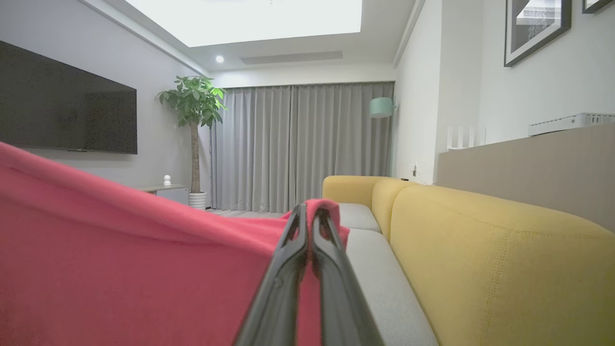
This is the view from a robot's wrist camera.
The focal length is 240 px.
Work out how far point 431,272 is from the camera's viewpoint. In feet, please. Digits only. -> 2.5
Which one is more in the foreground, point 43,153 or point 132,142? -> point 43,153
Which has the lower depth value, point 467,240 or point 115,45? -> point 467,240
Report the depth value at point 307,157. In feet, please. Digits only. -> 12.7
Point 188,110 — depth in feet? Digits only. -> 10.2
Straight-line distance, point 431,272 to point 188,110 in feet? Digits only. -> 11.0
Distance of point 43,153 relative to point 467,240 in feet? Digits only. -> 9.2
